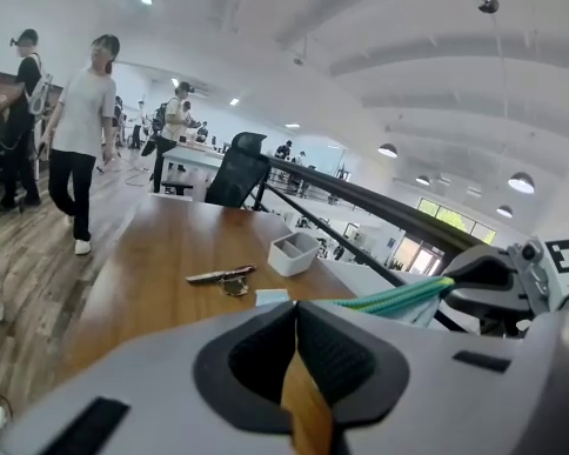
camera-to-pixel (296, 60) distance: 236 centimetres
how much farther pixel (435, 115) is than pixel (302, 173): 188 centimetres
pixel (377, 198) vs pixel (181, 254) depth delta: 16 centimetres
